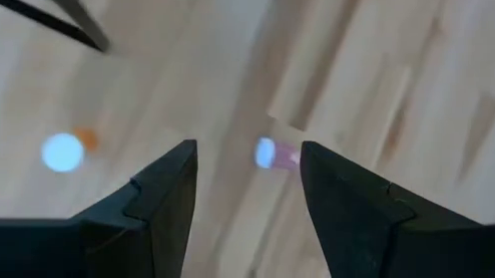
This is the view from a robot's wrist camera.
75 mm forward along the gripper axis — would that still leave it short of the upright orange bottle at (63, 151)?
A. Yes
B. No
A.

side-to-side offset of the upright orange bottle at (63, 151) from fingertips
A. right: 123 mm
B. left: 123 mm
B.

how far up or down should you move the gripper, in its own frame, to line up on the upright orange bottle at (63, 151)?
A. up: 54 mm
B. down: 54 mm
B.

